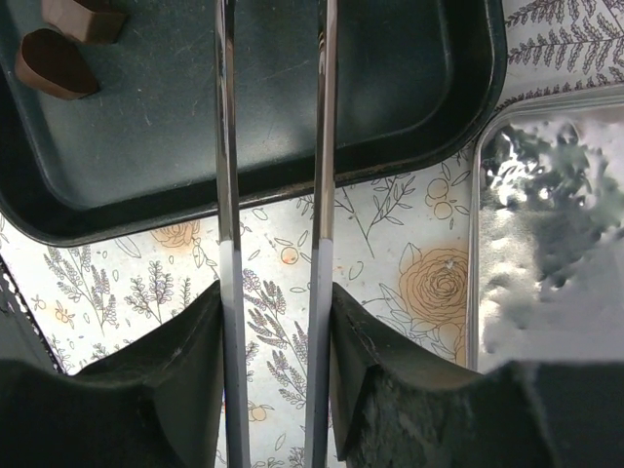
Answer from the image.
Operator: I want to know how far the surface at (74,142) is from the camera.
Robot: Approx. 21.2 centimetres.
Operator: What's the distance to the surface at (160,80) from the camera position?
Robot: Approx. 19.9 centimetres.
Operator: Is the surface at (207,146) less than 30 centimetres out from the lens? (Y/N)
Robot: Y.
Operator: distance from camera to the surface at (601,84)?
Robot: Approx. 17.9 centimetres.
